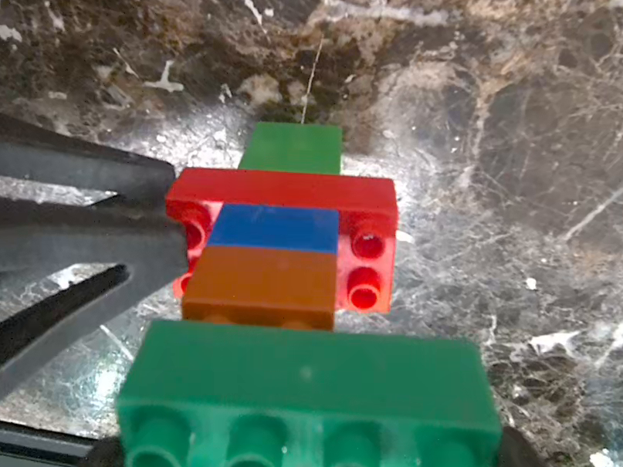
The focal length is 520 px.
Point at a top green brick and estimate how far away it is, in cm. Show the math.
Location: (289, 149)
Edge pixels: (248, 145), (341, 150)
Size in the image = √((341 - 248)² + (150 - 145)²) = 93 px
Real size ≈ 3.1 cm
Distance from the camera = focal length · real size / size in the image = 520 · 3.1 / 93 = 17.3 cm
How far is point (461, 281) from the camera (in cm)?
21.5
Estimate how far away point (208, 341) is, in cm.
9.8
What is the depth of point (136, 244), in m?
0.128
